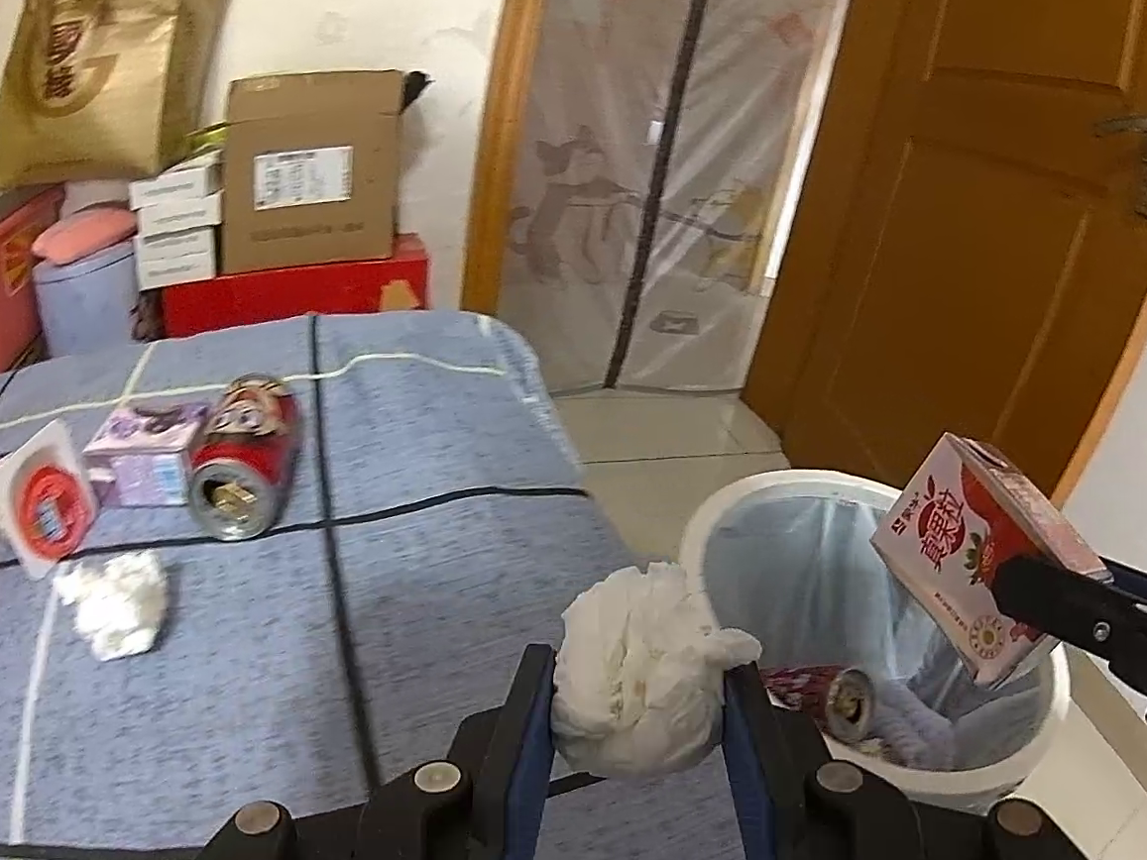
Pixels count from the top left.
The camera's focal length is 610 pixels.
Q1. How much distance separates the camera from the red-white carton (metres)? Digits only.
A1. 0.171

Q2. For a 0.07 meters opening, is the tissue at [645, 656] narrow enough? True or false?
A2. True

Q3. How far is the red-white carton at [971, 512] to the tissue at [645, 656] (metres)? Digits only.
A3. 0.123

